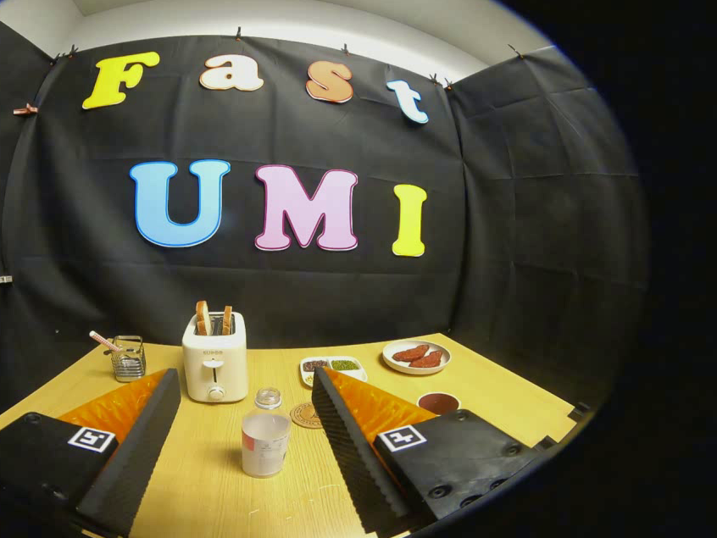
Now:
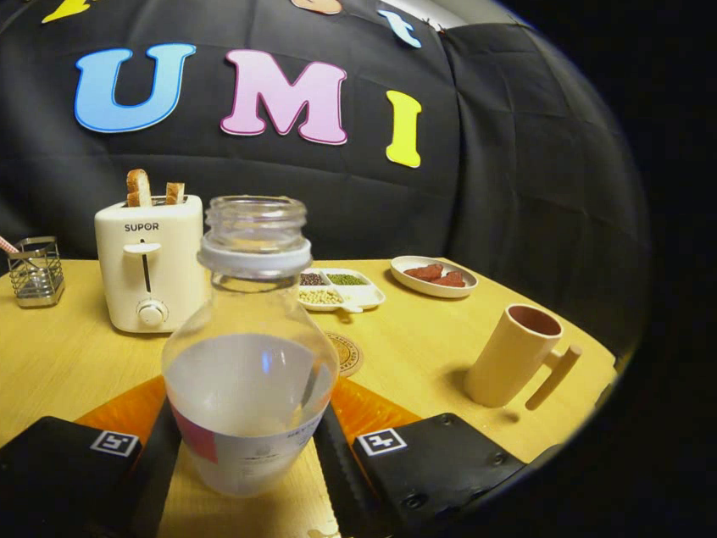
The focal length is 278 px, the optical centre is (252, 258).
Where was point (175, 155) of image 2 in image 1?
[221, 267]
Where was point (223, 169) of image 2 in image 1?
[259, 278]
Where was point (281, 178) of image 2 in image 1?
[304, 282]
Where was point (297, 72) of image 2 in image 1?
[315, 184]
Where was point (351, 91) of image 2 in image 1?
[361, 194]
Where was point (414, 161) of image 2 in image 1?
[418, 250]
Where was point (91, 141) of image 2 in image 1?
[153, 252]
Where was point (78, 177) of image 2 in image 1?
[145, 282]
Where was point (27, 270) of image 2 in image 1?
[122, 358]
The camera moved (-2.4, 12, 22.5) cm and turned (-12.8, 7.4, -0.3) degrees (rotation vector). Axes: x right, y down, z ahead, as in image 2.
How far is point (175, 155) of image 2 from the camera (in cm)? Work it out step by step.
In image 1: (221, 267)
Lens distortion: too large to triangulate
Depth by eye ≈ 58.6 cm
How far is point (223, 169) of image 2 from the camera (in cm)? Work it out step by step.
In image 1: (259, 278)
Lens distortion: too large to triangulate
Depth by eye ≈ 62.4 cm
